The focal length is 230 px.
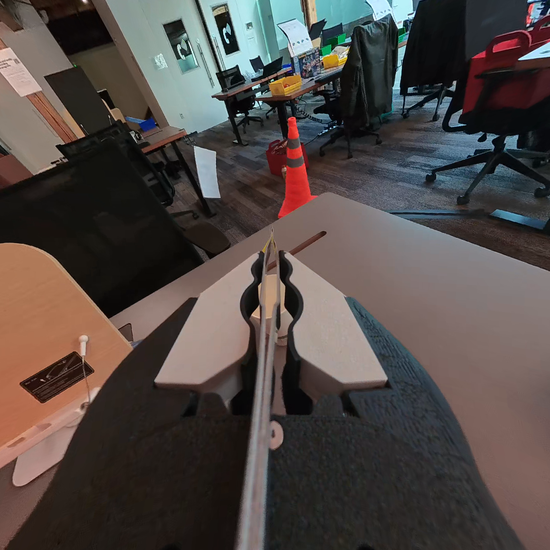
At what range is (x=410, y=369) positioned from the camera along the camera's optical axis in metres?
0.07

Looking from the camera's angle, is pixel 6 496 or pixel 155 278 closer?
pixel 6 496

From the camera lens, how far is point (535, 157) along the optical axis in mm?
1578

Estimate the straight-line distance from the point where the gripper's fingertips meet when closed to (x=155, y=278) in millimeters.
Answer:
894

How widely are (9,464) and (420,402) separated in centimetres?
67.0

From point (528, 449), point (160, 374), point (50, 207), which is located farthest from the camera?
point (50, 207)

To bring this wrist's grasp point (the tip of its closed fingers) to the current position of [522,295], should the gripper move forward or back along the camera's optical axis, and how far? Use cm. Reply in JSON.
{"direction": "forward", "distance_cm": 21.5}

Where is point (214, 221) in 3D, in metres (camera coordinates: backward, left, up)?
(-2.355, 0.621, 0.545)

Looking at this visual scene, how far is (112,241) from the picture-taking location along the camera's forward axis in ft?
2.66

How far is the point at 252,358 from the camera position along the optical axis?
0.237 ft

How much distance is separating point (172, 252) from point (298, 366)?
950 mm

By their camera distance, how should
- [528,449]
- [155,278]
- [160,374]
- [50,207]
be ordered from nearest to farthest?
1. [160,374]
2. [528,449]
3. [50,207]
4. [155,278]

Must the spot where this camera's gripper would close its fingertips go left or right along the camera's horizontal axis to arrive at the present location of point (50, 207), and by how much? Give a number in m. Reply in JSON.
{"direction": "left", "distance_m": 0.693}

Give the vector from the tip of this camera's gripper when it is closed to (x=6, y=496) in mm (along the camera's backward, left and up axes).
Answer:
(-213, 426, -365)

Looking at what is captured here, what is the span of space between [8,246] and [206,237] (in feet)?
1.63

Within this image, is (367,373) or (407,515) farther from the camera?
(367,373)

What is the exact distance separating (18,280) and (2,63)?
4918 millimetres

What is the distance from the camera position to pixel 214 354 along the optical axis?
0.07 meters

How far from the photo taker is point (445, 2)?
199.0cm

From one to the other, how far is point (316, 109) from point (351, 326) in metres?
3.12

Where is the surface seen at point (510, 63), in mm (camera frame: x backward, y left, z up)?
(-1117, -1138, 1026)

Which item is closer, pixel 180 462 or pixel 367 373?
pixel 180 462

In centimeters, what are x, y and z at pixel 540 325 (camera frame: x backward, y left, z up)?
(-33.1, -38.2, -7.3)

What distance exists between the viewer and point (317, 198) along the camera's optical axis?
2.457 feet

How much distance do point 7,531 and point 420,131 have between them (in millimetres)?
3513

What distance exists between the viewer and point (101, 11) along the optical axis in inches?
188.01

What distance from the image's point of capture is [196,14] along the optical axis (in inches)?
193.90
